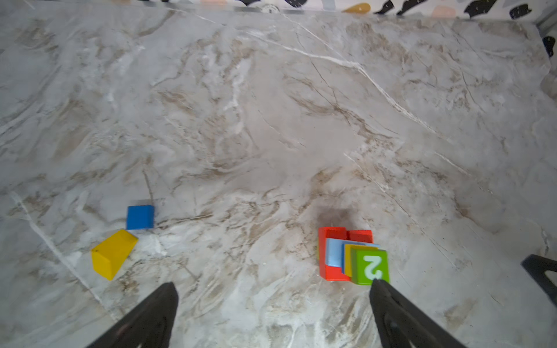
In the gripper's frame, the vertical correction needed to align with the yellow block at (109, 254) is 10cm down.
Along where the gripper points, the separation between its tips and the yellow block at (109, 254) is 12cm.
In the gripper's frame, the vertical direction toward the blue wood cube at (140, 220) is down.
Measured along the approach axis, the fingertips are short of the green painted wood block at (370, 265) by 7cm.
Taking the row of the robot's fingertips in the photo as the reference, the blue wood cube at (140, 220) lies above it.
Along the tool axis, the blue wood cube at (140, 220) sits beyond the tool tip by 16cm.
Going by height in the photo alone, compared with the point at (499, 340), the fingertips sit higher.
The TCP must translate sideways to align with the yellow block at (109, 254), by 21cm to the left.
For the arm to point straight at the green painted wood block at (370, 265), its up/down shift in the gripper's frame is 6cm down.
